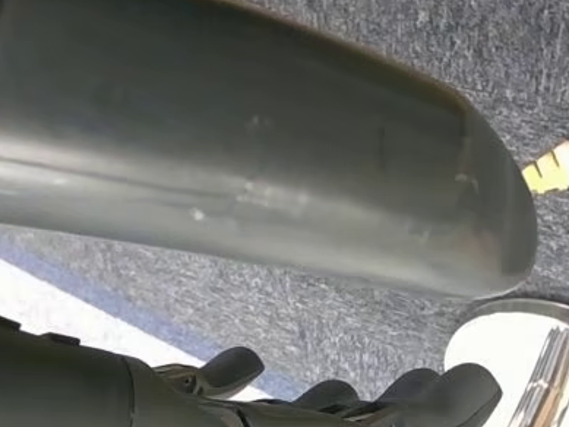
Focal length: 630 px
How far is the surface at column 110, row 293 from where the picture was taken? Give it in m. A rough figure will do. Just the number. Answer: 1.49
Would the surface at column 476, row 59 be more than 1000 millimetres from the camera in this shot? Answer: no
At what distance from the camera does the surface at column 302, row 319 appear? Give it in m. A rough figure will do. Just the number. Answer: 1.08
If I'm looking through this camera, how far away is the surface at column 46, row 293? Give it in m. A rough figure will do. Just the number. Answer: 1.70
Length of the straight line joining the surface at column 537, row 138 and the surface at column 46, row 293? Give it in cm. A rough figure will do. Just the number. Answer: 141
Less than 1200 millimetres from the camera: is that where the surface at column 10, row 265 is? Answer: no
